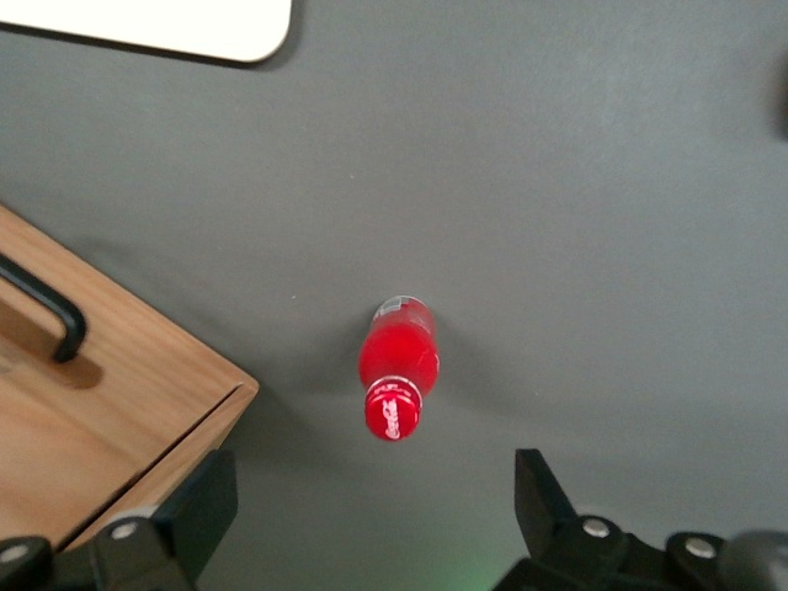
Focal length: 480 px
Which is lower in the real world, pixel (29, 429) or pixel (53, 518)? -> It's pixel (29, 429).
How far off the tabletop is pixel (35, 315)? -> Its height is 11.7cm.
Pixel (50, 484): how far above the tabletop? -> It's 20.8cm up.
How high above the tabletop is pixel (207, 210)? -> Its height is 0.0cm.
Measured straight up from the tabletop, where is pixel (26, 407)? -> Its height is 17.7cm.
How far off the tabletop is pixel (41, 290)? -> Its height is 13.4cm.
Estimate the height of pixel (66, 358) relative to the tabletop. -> Its height is 13.2cm.
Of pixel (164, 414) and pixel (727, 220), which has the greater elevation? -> It's pixel (164, 414).
